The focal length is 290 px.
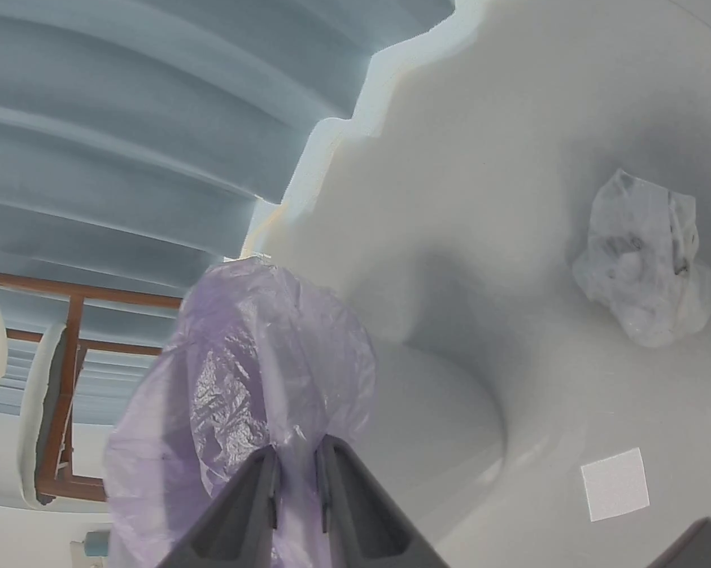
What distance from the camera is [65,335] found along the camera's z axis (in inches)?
15.64

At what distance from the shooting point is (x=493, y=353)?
0.859ft

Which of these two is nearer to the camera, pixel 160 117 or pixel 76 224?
pixel 160 117

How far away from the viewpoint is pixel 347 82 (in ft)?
1.353

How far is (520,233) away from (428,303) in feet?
0.386

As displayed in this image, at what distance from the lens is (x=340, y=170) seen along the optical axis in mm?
475

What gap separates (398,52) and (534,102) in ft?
0.886

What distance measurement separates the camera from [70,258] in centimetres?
48.8

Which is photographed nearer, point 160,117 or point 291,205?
point 160,117

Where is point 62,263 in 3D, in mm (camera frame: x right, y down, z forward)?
(-681, -59, 478)

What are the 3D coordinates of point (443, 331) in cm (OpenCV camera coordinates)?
(9.3, 4.9, 30.3)

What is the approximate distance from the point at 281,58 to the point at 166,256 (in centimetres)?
54.2

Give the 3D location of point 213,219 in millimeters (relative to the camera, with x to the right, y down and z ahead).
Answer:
(-310, -146, 590)

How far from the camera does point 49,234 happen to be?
44.0 cm

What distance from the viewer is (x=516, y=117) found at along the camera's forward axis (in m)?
0.268

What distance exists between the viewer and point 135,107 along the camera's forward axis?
32.9 centimetres

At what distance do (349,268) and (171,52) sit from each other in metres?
0.425

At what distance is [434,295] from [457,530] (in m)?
0.245

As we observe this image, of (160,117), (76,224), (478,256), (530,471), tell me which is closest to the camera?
(530,471)

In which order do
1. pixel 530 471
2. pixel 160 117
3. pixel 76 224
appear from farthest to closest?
pixel 76 224
pixel 160 117
pixel 530 471

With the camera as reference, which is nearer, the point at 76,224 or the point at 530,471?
the point at 530,471

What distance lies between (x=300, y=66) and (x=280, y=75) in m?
0.032

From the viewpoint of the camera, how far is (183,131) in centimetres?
39.0
